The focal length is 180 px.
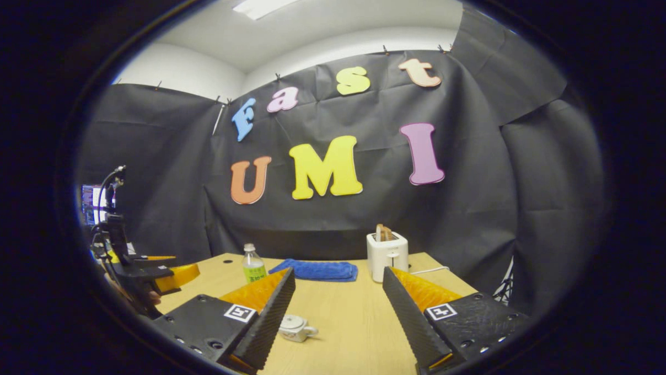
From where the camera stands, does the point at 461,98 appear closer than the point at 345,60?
Yes

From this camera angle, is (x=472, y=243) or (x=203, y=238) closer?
(x=472, y=243)

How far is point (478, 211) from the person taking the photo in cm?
52.3

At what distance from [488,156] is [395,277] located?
73.3 cm

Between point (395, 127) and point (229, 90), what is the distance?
1.709 meters

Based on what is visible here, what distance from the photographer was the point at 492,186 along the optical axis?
0.493 meters

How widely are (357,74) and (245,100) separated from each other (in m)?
0.894

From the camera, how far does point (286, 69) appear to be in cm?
132.0

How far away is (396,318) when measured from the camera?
277mm

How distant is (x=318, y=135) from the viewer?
0.848 m

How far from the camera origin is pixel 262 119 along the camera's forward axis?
1008 millimetres

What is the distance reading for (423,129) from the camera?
650mm

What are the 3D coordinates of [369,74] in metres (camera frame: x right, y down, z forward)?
(0.205, -0.761, 0.832)

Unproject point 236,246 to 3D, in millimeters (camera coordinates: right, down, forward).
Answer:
(-580, 391, 893)

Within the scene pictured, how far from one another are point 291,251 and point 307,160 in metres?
0.502

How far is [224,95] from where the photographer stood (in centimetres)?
125.5

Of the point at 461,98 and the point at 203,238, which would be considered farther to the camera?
the point at 203,238
